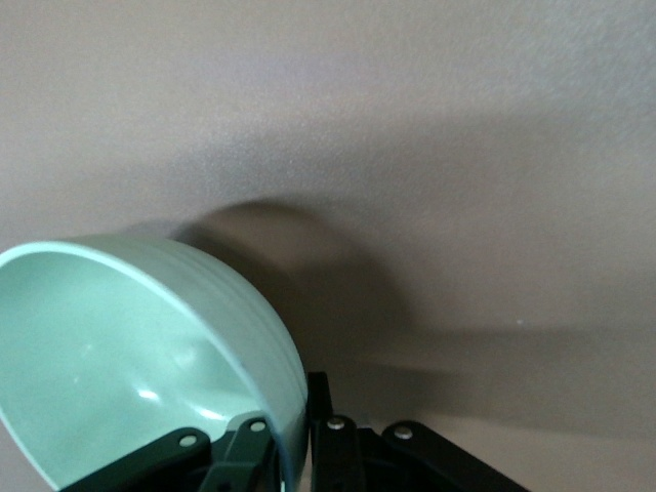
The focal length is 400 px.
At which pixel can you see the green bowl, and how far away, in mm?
[123, 360], 169 mm

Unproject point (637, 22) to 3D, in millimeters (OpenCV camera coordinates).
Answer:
(78, -57, 100)

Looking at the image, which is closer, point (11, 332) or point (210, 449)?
point (210, 449)

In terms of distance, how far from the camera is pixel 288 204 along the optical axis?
0.496ft

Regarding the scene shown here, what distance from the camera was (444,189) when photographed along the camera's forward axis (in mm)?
129

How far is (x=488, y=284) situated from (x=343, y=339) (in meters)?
0.060

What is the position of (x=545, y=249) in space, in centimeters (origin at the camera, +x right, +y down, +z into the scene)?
(6.8, 0.1, 12.4)

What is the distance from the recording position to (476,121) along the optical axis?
0.394ft

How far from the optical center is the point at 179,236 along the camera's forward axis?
17.4 centimetres

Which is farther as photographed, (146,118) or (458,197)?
(146,118)

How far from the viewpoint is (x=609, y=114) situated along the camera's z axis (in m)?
0.108

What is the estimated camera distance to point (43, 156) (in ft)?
0.623

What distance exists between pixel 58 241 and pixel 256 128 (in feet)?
0.243

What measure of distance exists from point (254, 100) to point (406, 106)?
0.055m

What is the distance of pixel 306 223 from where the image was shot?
5.94 inches

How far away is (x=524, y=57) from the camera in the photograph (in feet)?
0.364

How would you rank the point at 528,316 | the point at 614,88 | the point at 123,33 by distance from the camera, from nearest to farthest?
the point at 614,88 < the point at 528,316 < the point at 123,33
